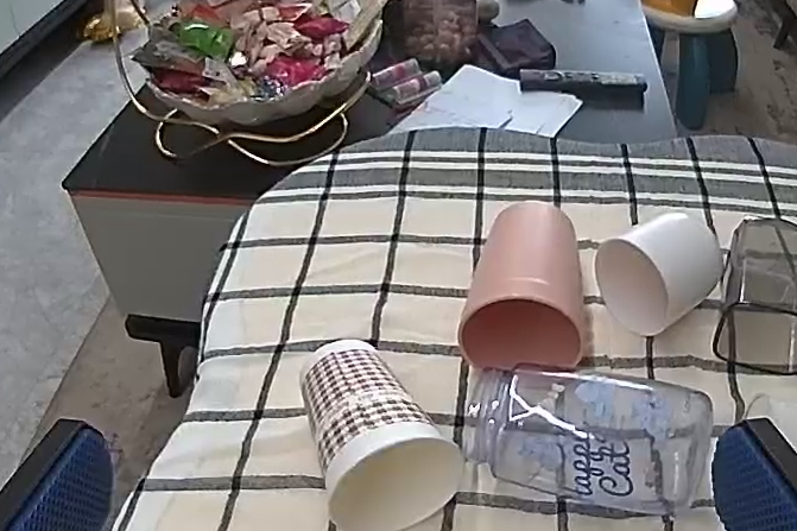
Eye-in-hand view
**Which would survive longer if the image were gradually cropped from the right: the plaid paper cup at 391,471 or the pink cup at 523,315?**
The plaid paper cup

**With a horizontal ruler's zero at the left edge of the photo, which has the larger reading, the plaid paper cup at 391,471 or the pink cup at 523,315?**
The pink cup

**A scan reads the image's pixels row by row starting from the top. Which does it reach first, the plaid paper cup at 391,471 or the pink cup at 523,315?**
The pink cup

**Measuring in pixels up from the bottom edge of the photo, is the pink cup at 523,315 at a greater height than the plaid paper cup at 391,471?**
Yes

